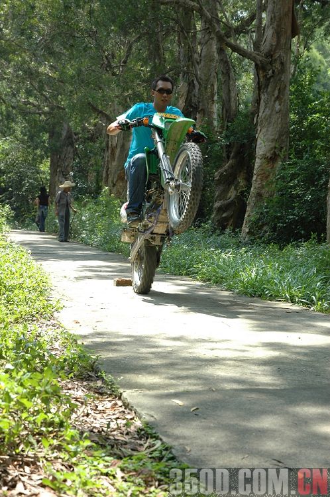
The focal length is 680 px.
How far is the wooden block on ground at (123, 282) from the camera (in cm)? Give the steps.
Opposite edges: (113, 282), (132, 282)
True size ≈ 24.6 cm
Size in the image = 132 - 113 = 19 px
Depth = focal length * true size / size in the image = 680 * 24.6 / 19 = 880.4 cm
